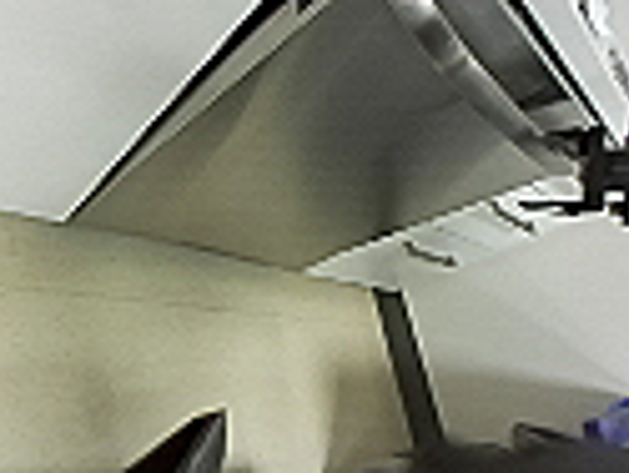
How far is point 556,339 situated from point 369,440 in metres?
0.57

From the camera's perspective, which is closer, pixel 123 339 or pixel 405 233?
pixel 123 339

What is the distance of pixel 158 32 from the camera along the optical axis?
19.58 inches

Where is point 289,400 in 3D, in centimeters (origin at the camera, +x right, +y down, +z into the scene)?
(-6.5, 41.8, 116.3)

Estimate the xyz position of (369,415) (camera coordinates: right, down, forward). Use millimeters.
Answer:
(163, 534, 1374)

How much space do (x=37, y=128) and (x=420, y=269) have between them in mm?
1082

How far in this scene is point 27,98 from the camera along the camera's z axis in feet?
1.80

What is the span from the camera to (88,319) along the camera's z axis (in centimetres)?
86.8

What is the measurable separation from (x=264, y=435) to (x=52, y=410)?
476 mm

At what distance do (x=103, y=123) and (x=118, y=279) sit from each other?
0.44 metres

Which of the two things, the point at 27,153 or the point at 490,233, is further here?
the point at 490,233

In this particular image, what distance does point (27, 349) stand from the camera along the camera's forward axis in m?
0.77

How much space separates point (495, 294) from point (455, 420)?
0.39 metres

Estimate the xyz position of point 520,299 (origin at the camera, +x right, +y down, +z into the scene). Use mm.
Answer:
(565, 173, 1293)

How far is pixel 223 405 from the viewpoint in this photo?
3.323 ft

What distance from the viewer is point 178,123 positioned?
61.1 centimetres

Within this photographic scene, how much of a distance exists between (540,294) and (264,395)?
2.551 ft

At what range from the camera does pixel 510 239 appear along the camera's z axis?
1259 mm

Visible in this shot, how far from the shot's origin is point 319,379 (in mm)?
1275

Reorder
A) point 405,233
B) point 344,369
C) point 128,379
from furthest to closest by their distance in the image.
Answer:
point 344,369, point 405,233, point 128,379

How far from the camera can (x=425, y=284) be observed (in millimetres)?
1477

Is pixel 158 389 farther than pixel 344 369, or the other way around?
pixel 344 369

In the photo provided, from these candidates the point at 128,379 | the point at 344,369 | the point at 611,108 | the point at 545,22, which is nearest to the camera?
the point at 545,22
